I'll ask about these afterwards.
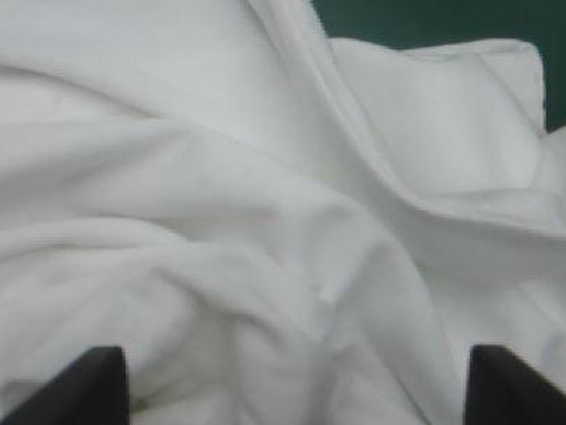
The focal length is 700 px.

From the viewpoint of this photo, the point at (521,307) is 183 mm away.
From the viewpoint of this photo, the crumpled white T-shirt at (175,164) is 167 mm away.
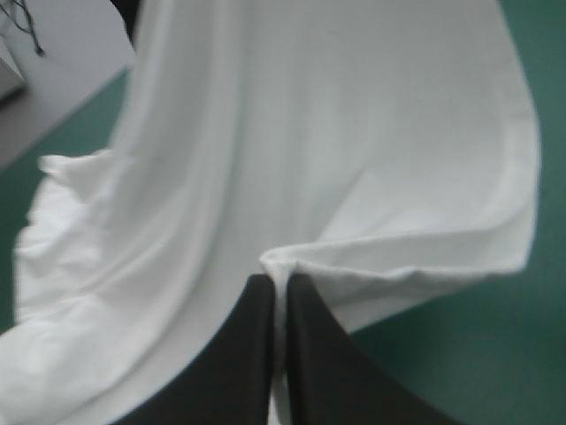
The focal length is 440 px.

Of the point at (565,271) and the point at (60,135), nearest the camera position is the point at (565,271).
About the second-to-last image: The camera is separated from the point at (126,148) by 163 mm.
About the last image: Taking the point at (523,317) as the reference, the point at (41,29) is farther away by 1612 mm.
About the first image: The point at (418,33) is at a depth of 190 mm.
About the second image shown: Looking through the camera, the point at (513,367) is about 356 mm away.
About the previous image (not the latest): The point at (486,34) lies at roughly 194 mm from the camera.
